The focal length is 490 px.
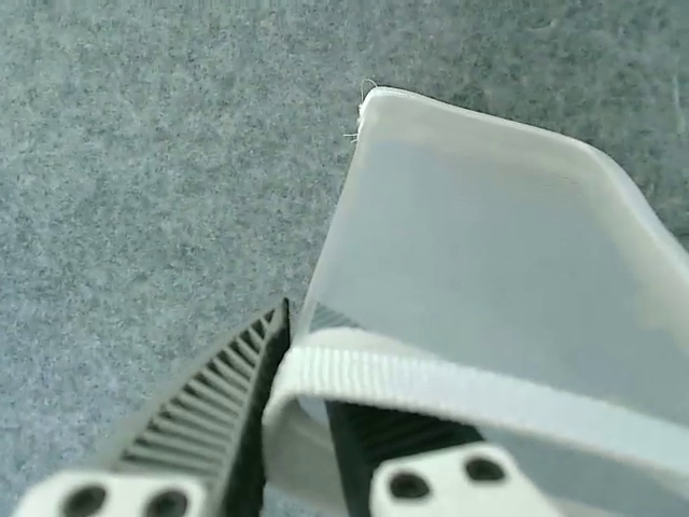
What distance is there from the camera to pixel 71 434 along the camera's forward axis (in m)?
0.29

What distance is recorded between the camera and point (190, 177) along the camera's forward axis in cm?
26.7

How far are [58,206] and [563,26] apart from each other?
29.0cm

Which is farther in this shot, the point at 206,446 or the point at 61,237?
the point at 61,237

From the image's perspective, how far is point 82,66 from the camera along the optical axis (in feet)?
0.88

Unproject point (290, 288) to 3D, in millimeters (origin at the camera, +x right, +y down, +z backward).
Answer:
(-26, 19, -276)

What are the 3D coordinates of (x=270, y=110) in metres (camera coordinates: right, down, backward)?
(-0.035, -0.078, -0.264)

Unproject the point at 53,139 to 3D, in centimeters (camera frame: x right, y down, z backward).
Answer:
(-15.5, -6.3, -26.9)

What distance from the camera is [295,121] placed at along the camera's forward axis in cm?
26.4

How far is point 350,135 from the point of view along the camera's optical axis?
0.872 feet

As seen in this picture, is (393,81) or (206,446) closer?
(206,446)

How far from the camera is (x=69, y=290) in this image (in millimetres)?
273

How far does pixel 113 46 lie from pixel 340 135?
13.2cm

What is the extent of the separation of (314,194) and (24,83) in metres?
0.17

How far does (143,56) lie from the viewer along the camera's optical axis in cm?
26.6

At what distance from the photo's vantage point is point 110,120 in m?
0.27

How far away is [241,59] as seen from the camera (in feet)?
0.87

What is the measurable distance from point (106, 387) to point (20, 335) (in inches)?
2.20

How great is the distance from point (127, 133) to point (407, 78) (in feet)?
0.51

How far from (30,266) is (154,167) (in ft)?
0.29
